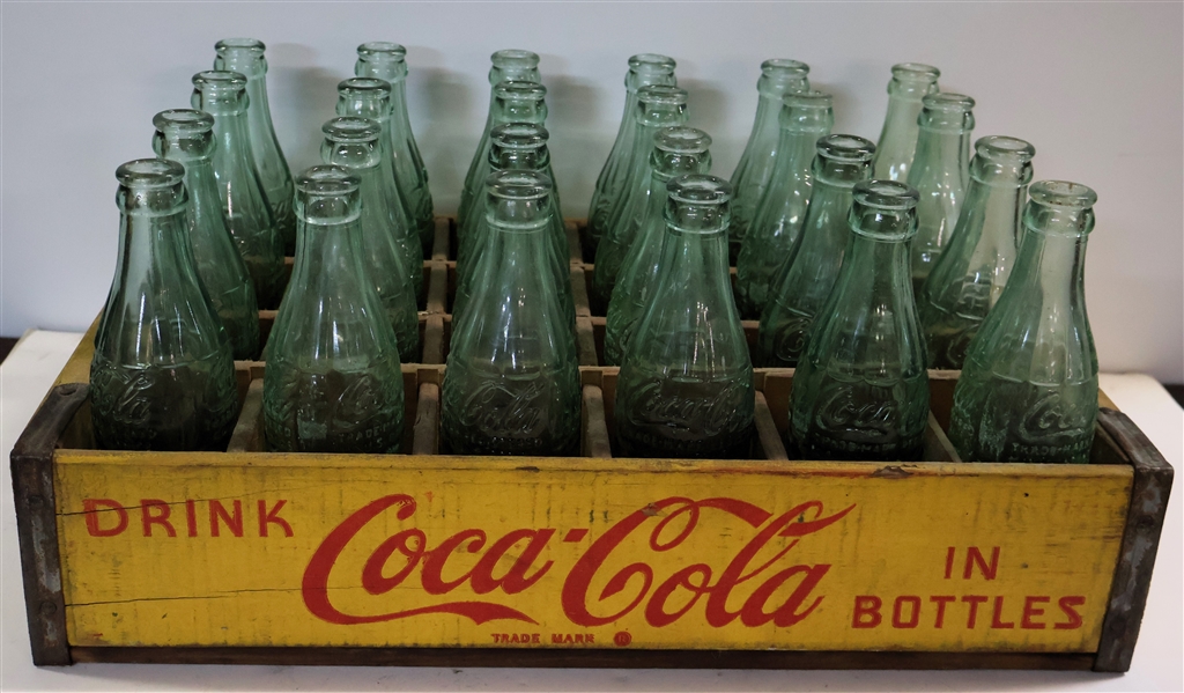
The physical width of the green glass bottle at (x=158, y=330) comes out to 5.4 cm.
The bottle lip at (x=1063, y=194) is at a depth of 77.0 cm.
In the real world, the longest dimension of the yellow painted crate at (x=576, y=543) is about 47.3 cm.
